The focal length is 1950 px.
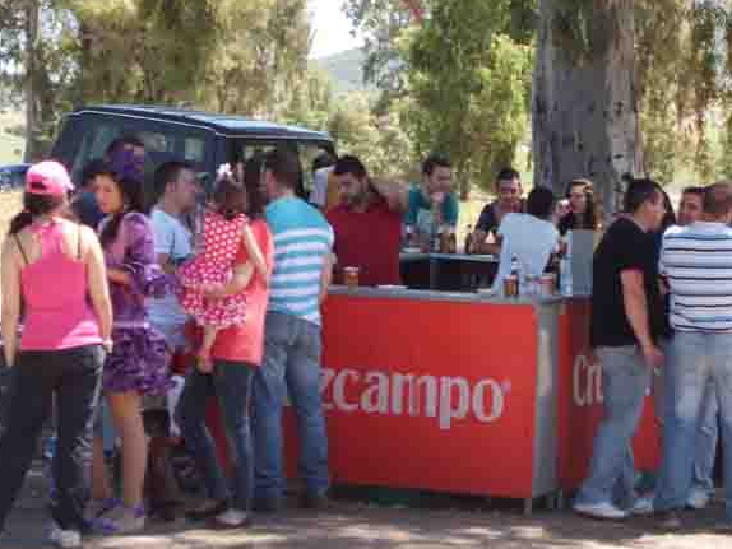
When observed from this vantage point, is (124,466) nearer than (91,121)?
Yes

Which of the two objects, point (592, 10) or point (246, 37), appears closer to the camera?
point (592, 10)

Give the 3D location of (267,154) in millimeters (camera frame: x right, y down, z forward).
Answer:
(-523, -636, 10365)

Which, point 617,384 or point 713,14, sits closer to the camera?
point 617,384

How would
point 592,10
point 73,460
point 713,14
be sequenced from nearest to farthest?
point 73,460 → point 592,10 → point 713,14

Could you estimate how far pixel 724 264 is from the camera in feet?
32.4

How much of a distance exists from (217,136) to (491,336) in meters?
9.81

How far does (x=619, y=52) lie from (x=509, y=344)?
5.68m

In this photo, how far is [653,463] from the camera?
1153 centimetres

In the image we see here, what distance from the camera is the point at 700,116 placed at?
866 inches

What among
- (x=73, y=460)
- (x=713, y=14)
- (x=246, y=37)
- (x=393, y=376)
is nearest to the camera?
(x=73, y=460)

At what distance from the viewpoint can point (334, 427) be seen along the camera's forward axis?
433 inches

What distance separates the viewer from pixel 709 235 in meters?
9.90

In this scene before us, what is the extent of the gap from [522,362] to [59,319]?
2.70m

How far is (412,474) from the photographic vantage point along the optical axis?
10807 mm

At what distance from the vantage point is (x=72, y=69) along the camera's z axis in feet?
171

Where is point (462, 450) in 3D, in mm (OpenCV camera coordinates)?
(524, 957, 10634)

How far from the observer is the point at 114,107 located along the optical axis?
21.2m

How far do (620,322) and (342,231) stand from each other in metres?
2.13

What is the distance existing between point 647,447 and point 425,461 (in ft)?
5.08

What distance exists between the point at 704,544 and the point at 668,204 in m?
1.98

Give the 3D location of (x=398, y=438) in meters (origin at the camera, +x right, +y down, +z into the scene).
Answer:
(0.18, 0.91, 10.81)

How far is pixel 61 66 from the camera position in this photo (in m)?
52.3
